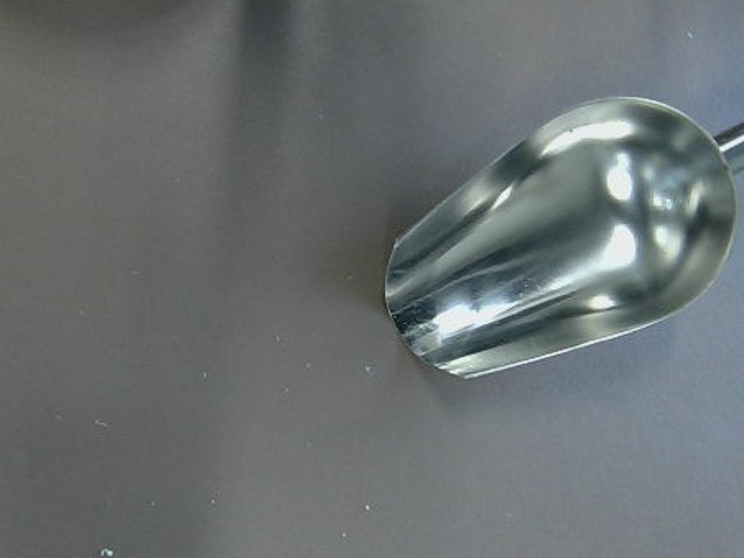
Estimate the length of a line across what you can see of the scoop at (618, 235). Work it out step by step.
Physical size ≈ 9.6 cm
Edge pixels: (559, 116), (660, 318)
Size in the image = √((660 − 559)² + (318 − 116)²) = 226 px
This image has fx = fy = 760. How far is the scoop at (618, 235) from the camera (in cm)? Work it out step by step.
Depth = focal length × physical size / size in the image = 760 × 9.6 / 226 = 32.3 cm
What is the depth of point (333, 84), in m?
0.36
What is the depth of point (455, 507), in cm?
34.8
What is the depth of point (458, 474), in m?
0.35
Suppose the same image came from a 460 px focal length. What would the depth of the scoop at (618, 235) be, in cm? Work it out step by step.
Depth = focal length × physical size / size in the image = 460 × 9.6 / 226 = 19.5 cm
